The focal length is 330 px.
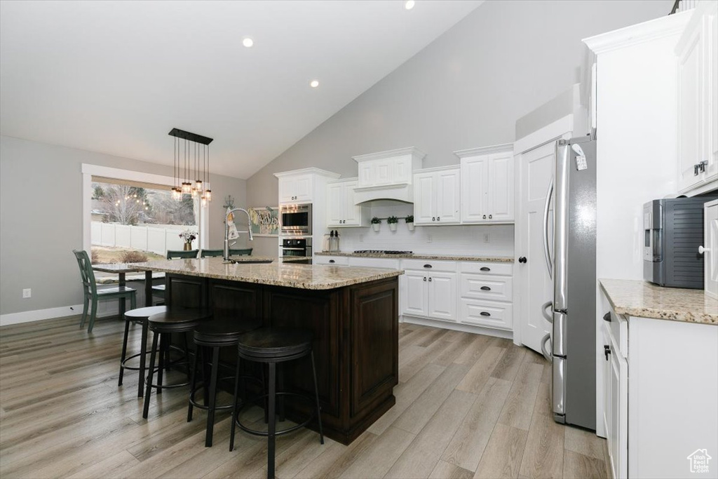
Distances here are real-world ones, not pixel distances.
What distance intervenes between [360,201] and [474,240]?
5.91ft

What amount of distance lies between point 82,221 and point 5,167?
105cm

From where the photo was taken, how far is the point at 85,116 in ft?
14.6

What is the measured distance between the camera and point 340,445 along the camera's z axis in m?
1.87

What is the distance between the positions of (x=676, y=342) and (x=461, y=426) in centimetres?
137

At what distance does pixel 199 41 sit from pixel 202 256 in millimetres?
3275

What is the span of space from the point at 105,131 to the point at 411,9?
467cm

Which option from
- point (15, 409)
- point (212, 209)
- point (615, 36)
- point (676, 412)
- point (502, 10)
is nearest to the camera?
point (676, 412)

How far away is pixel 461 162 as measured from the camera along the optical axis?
171 inches

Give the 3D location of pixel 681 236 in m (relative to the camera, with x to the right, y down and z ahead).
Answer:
(1.53, -0.01, 1.55)

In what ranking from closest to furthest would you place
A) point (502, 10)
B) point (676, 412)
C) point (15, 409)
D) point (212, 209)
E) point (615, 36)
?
point (676, 412), point (615, 36), point (15, 409), point (502, 10), point (212, 209)

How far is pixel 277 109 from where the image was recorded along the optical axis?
5.54m

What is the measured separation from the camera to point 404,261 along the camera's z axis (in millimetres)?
4602

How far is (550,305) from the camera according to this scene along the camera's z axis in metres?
2.31

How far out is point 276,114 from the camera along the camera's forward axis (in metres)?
5.69

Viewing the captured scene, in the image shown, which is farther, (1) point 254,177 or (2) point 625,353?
(1) point 254,177

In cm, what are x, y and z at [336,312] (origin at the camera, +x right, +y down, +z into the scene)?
(-13, 43, 191)

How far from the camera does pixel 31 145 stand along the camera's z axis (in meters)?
4.57

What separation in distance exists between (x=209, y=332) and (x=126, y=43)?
11.8 feet

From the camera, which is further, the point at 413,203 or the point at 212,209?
the point at 212,209

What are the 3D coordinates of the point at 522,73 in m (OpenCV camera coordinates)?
(2.16, -2.18, 4.31)

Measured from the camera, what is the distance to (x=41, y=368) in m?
2.96

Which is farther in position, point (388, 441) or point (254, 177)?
point (254, 177)
